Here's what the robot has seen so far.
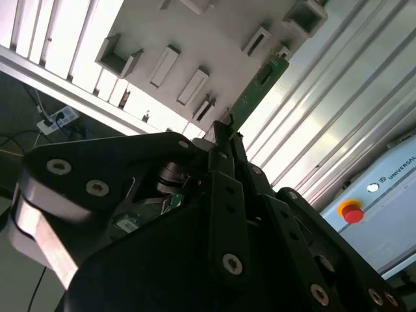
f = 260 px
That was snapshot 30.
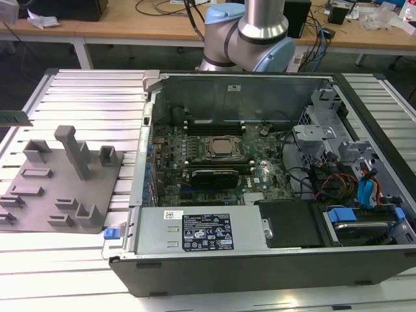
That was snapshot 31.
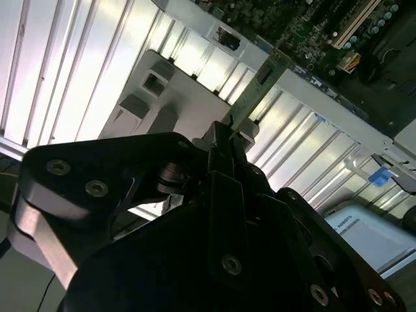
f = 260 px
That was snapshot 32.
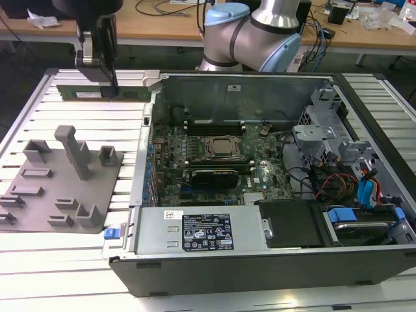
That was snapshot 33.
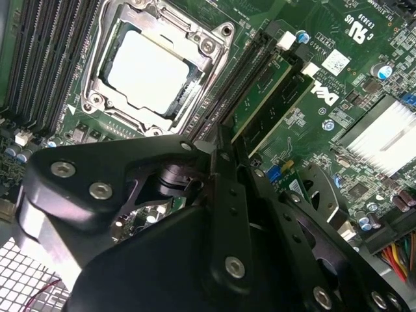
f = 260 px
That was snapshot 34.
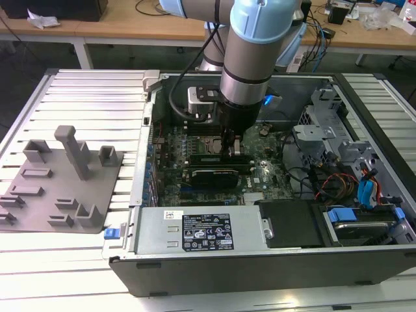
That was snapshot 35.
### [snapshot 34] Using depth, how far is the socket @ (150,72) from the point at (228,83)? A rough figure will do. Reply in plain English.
Approximately 0.05 meters.

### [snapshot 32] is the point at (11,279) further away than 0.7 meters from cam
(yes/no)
yes

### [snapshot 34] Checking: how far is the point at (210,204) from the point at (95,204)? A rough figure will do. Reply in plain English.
It's about 0.04 meters.

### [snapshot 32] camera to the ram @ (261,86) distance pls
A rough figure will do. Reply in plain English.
The ram @ (261,86) sits about 0.15 meters away.

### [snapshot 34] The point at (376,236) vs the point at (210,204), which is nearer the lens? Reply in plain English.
Going with the point at (210,204).

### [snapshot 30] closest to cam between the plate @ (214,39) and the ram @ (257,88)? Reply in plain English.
The ram sits closer.

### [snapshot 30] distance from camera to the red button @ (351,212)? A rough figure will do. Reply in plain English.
It's roughly 0.39 meters from the lens.

